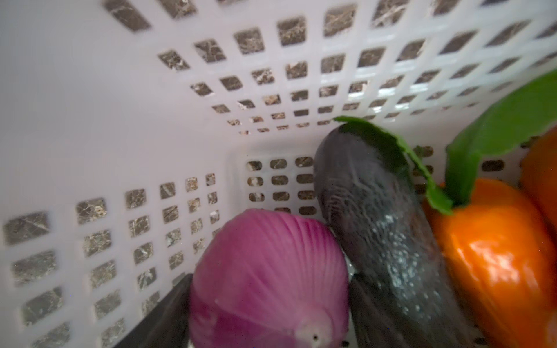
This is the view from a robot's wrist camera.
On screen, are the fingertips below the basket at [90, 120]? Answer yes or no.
yes
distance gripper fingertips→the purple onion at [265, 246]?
0.035 m
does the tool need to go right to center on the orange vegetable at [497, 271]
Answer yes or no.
yes
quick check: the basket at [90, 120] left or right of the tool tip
left
